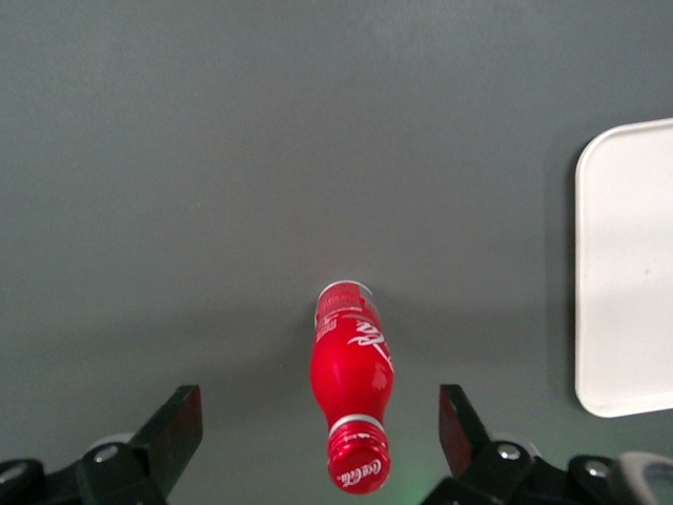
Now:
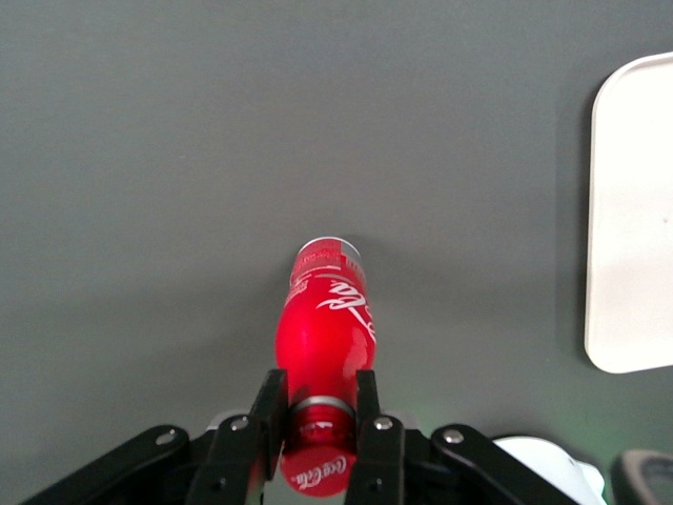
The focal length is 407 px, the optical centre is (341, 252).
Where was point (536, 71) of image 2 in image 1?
[525, 135]
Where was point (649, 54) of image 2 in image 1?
[624, 123]
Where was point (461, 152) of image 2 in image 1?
[457, 205]
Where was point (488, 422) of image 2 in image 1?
hidden
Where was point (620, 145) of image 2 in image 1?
[603, 202]
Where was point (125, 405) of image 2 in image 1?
hidden
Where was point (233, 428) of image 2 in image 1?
on the gripper
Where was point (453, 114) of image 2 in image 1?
[450, 171]
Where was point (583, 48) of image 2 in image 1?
[566, 117]
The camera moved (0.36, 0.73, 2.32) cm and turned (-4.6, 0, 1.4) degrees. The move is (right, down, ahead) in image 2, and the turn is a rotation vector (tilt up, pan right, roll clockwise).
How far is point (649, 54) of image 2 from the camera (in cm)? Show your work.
Match in image 1: (624, 123)
Lens distortion: small
Without the rotation = (624, 123) rotated by (4.6, 0, -1.4) degrees = (629, 79)
Disparity in y = 79 - 54 = 25 px
Pixels from centre = 79 - 252 = -173 px
Depth = (focal length * move down - pixels from centre * move ahead) / disparity = (407 * 0.73 - (-173) * 2.32) / 25 = (297.11 - (-401.36)) / 25 = 698.47 / 25 = 27.9 cm
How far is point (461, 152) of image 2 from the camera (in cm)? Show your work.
Match in image 1: (457, 205)
Lens distortion: small
Without the rotation = (457, 205) rotated by (4.6, 0, -1.4) degrees = (457, 169)
Disparity in y = 169 - 152 = 17 px
Pixels from centre = 169 - 252 = -83 px
Depth = (focal length * move down - pixels from centre * move ahead) / disparity = (407 * 0.73 - (-83) * 2.32) / 17 = (297.11 - (-192.56)) / 17 = 489.67 / 17 = 28.8 cm
